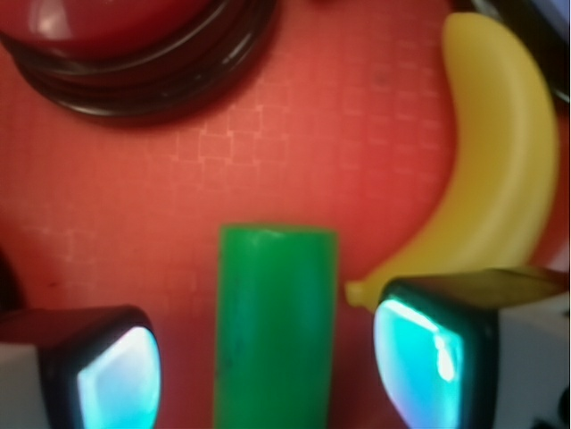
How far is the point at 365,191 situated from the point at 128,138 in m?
0.071

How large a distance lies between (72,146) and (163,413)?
85mm

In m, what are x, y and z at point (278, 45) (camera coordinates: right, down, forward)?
(0.002, -0.051, 0.085)

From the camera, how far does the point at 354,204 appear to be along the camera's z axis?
0.275ft

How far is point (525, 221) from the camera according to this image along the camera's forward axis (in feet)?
0.219

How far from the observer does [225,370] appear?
2.67 inches

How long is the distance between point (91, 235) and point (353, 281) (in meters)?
0.078

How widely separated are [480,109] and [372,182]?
0.033m

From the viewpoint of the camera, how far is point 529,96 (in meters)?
0.067

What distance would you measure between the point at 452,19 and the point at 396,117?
0.103 ft

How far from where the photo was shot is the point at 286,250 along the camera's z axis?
66mm

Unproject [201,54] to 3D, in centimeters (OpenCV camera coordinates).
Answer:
(-1.8, -4.2, 7.4)

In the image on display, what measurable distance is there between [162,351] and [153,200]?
45mm

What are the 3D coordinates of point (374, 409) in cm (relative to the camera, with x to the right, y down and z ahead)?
(3.1, 5.8, 8.5)

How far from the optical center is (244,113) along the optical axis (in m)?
0.085

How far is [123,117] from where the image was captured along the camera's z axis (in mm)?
79

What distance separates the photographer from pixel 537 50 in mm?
74

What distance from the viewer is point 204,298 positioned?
0.279 ft
